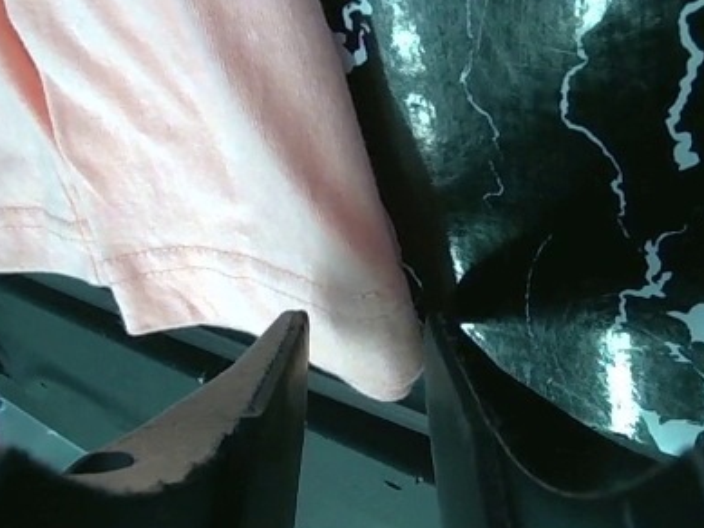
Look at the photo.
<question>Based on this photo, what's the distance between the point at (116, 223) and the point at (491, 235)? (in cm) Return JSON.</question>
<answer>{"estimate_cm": 11.4}</answer>
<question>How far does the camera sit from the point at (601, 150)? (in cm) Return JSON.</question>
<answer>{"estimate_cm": 10.8}</answer>
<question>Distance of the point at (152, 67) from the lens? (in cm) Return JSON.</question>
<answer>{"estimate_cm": 16.0}</answer>
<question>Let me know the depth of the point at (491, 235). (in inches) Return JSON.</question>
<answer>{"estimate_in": 5.2}</answer>
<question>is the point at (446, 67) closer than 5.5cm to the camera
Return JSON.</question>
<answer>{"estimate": false}</answer>
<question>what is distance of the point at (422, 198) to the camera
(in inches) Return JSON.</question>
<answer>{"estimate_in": 5.4}</answer>
